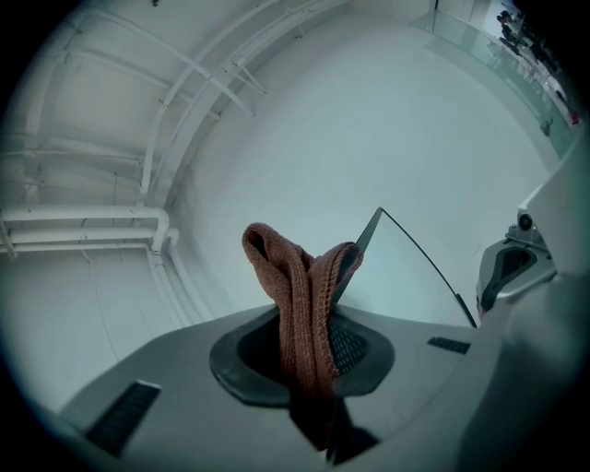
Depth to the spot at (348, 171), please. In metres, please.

Somewhere near 0.740 m.

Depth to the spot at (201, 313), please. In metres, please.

Somewhere near 0.925 m.

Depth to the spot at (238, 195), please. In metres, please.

Somewhere near 1.049 m.

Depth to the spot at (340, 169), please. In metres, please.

Somewhere near 0.757 m.

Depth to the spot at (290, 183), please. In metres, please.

Somewhere near 0.878 m.

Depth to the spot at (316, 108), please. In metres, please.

Somewhere near 0.785 m.

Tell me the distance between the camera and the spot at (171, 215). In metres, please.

The camera is 1.468 m from the spot at (171, 215).

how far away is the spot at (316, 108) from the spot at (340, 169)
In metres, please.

The distance is about 0.525 m.

